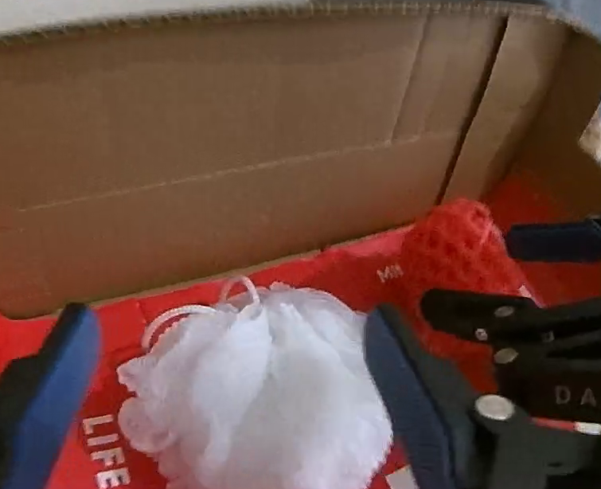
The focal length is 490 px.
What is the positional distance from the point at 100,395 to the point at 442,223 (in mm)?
168

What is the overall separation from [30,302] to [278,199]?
0.398 ft

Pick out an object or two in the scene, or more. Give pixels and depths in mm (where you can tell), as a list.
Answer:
- net (459,249)
- cardboard box (150,150): 163 mm
- white mesh bath pouf (260,408)

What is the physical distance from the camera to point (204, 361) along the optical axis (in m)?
0.13

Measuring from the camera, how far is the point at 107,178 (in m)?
0.16

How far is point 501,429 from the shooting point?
0.245 ft

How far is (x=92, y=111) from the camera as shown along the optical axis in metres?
0.14

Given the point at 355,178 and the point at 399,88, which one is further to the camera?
the point at 355,178

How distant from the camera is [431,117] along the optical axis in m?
0.22

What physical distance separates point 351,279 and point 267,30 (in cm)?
14.3

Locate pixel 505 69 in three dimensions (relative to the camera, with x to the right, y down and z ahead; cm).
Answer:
(10.4, -8.2, 21.6)

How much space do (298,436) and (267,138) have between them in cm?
10.9

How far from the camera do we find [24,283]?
18.3 cm

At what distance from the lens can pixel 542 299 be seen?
27.0 centimetres

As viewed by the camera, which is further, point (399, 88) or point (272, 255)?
point (272, 255)

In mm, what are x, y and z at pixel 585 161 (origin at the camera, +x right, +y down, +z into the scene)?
(167, -42, 247)

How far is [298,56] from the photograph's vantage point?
0.16 meters

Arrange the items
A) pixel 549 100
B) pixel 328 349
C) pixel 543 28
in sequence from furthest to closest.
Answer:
pixel 549 100 → pixel 543 28 → pixel 328 349
